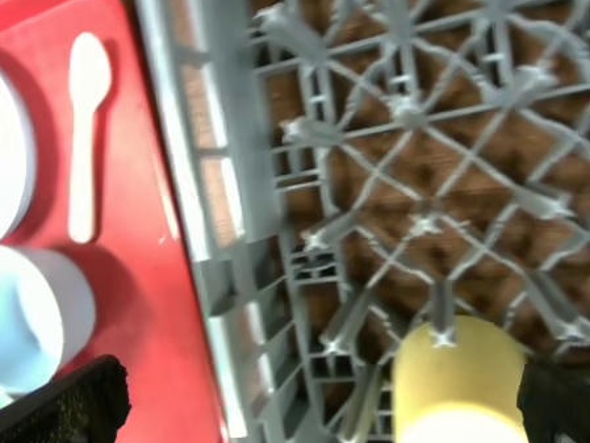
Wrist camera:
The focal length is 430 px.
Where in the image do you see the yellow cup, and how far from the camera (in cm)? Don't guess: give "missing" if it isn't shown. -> column 459, row 393, 17.4 cm
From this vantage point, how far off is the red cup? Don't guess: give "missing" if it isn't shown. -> missing
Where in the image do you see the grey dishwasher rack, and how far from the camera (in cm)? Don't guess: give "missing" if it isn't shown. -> column 431, row 183, 26.5 cm
